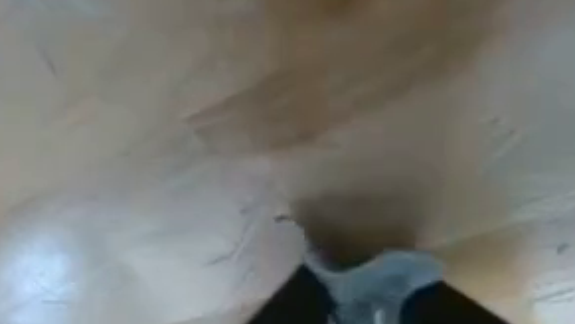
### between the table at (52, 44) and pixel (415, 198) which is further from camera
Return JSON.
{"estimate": "pixel (415, 198)"}

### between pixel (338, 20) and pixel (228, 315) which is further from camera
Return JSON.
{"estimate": "pixel (228, 315)"}

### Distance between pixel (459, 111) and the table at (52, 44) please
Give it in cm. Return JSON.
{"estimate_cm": 4}

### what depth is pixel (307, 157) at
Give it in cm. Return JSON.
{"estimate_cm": 8}

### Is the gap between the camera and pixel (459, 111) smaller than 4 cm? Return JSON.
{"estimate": false}

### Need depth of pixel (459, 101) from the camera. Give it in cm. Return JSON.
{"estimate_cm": 7}

